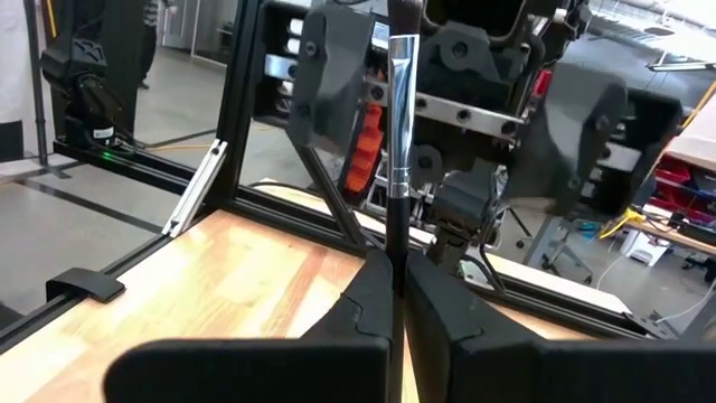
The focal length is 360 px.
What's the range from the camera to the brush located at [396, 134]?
9.3cm
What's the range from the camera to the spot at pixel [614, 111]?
12.9cm
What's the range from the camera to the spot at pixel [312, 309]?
40.6cm
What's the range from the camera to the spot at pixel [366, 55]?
14.3cm
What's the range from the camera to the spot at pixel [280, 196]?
61.6cm
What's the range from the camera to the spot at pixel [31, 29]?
179.7cm
